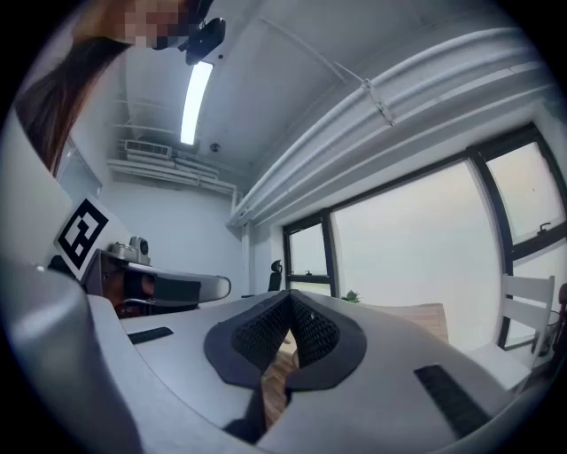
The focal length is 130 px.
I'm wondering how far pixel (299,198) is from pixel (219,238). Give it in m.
1.931
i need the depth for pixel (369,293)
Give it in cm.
117.3
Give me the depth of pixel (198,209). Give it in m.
2.497
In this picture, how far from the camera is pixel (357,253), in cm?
136.2
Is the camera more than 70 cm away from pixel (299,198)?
Yep
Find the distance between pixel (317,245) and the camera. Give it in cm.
181.2
